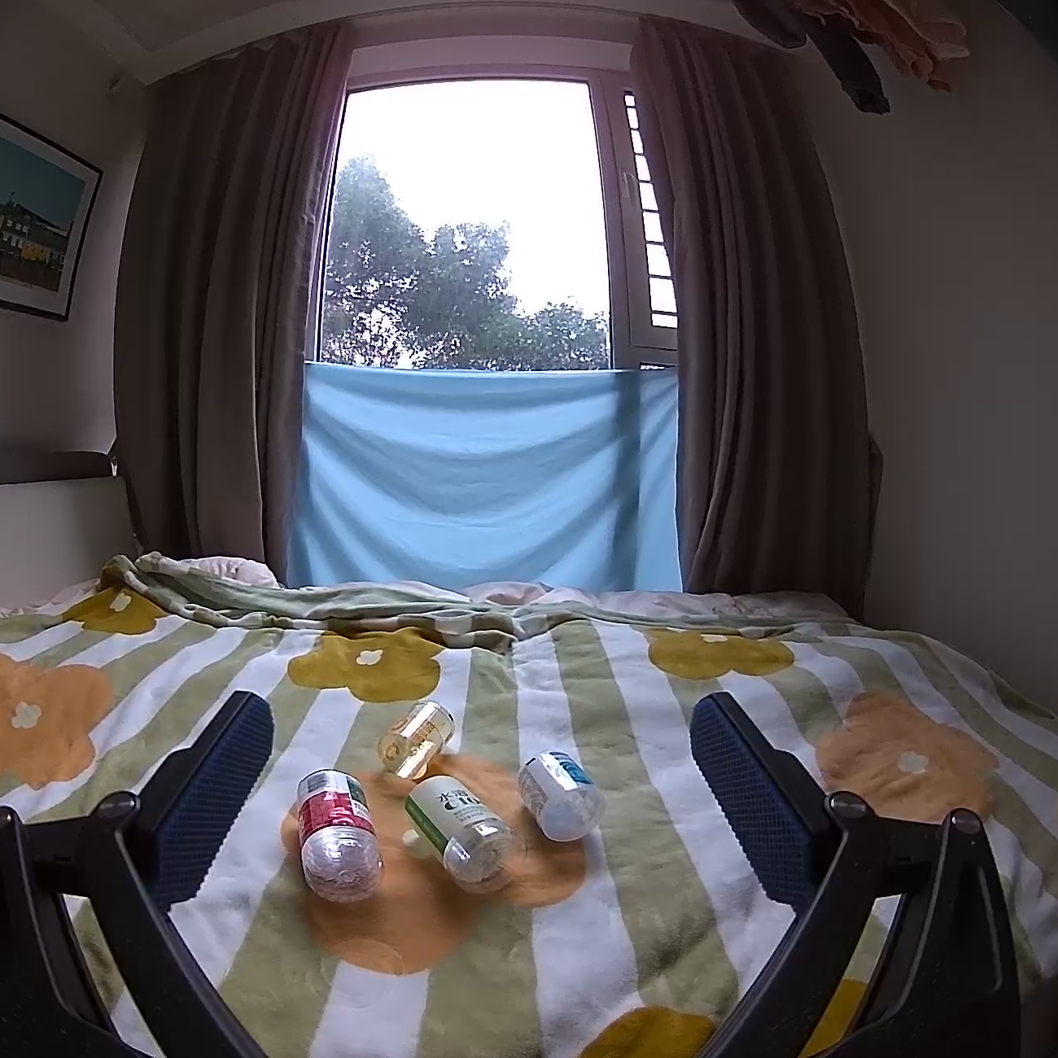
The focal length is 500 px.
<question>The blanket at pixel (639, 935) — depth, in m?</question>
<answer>The camera is 0.271 m from the blanket at pixel (639, 935).</answer>
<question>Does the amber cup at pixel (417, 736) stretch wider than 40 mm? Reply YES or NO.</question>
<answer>YES.</answer>
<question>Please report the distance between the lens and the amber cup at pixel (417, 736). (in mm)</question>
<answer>Looks like 501 mm.</answer>
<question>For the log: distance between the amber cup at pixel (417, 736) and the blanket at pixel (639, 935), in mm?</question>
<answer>Around 304 mm, point to point.</answer>
